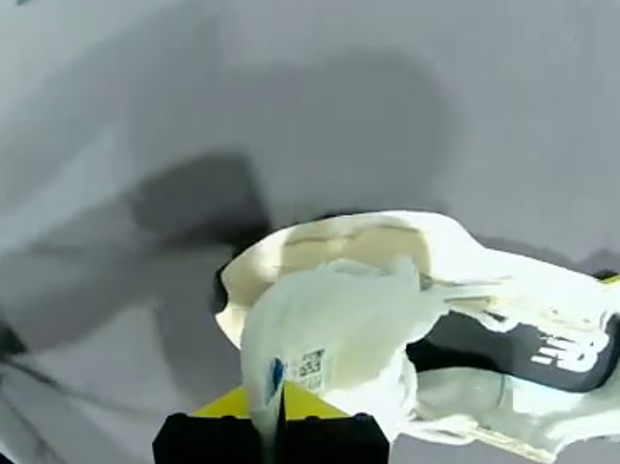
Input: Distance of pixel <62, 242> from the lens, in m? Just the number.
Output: 0.249
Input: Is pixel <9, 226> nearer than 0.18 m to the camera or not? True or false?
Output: False.
